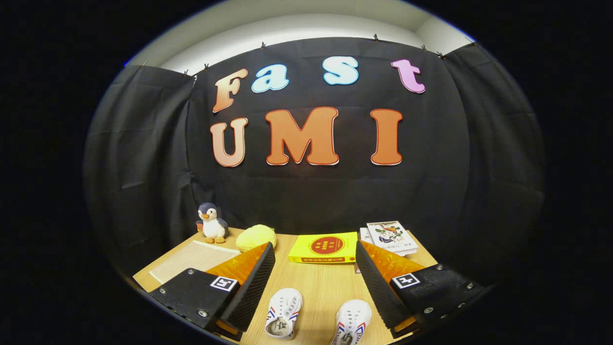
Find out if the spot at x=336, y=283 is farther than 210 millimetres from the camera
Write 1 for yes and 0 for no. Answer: 1
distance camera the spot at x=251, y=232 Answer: 539 millimetres
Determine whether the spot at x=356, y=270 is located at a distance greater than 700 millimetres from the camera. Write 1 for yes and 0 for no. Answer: 0
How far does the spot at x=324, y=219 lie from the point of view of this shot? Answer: 776 millimetres
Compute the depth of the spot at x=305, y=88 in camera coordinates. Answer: 712 millimetres
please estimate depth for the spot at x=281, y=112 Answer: 747 millimetres
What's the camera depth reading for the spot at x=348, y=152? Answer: 714 millimetres
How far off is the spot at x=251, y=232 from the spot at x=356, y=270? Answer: 407 millimetres
